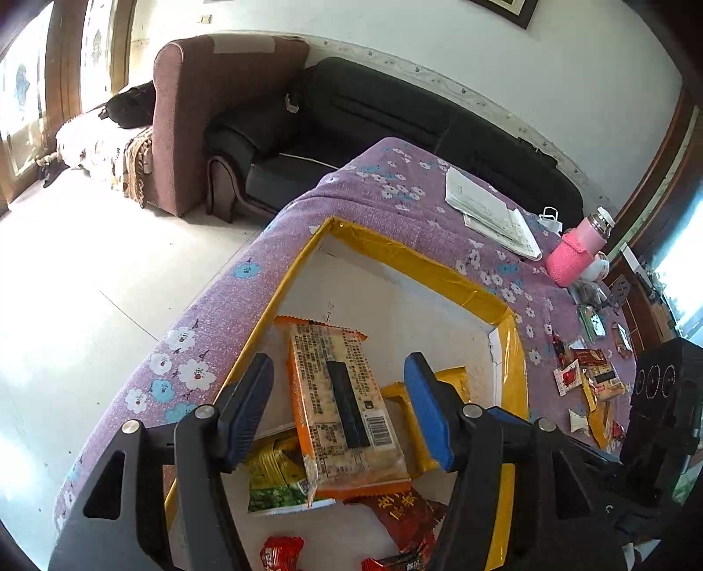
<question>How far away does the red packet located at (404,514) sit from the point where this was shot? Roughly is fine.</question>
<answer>around 0.12 m</answer>
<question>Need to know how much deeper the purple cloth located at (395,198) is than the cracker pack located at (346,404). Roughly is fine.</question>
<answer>around 0.23 m</answer>
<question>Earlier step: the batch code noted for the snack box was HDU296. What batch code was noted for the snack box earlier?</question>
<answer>The batch code noted for the snack box was HDU296.</answer>
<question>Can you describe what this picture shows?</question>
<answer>A two-fingered gripper reaches over an open box of packaged snacks on a table with a purple floral cloth, in a room with a sofa and a pale tiled floor.</answer>
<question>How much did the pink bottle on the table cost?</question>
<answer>The photo doesn't show what the pink bottle cost, so I can't tell.</answer>
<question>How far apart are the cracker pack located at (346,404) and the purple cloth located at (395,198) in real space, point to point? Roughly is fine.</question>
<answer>around 0.31 m</answer>
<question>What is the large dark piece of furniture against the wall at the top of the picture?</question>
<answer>It is a black sofa.</answer>
